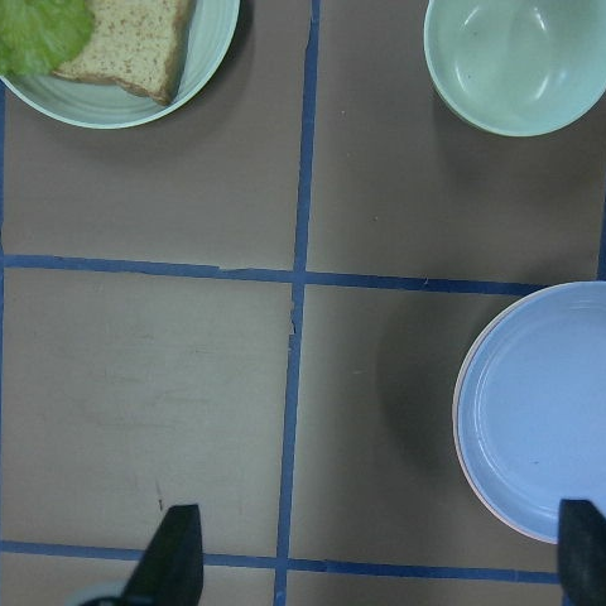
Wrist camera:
1. teleop check: sideways distance from claw to the blue plate at x=588, y=397 in centimetres?
19.5 centimetres right
2. Along the direction of approach, how far does the blue plate at x=588, y=397 lie ahead of the tips in centimetres?
about 30.5 centimetres
